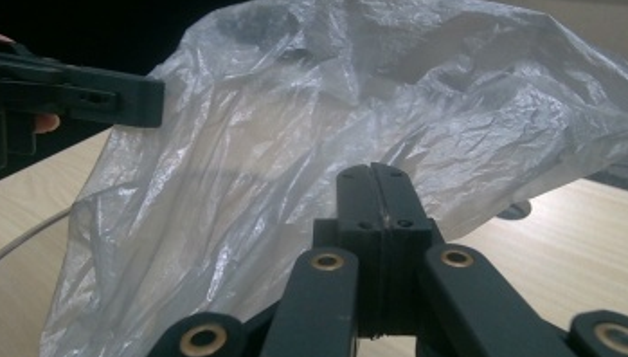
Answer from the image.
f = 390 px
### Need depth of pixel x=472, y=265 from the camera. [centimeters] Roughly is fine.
~7 centimeters

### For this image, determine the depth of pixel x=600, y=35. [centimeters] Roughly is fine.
~128 centimeters

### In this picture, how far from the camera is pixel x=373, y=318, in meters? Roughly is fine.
~0.08 meters

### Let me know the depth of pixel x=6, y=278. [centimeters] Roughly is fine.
~39 centimeters

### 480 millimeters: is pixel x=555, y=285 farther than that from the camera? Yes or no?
No

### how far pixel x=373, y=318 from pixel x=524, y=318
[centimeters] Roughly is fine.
~3 centimeters

